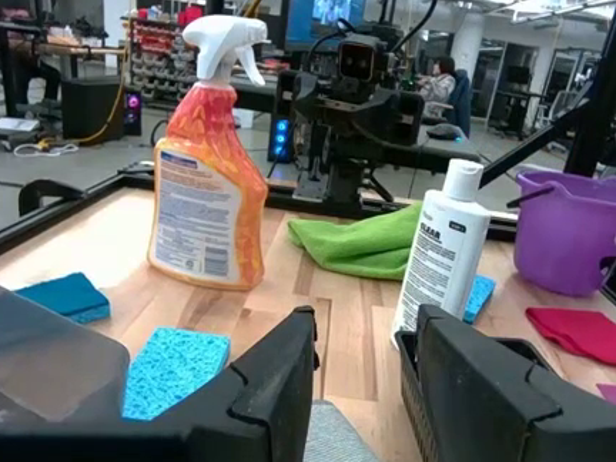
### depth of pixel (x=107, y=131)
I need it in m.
4.689

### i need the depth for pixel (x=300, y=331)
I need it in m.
0.090

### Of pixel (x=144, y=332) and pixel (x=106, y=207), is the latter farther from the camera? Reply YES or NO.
YES

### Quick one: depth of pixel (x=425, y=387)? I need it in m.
0.095

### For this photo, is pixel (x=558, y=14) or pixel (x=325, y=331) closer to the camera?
pixel (x=325, y=331)

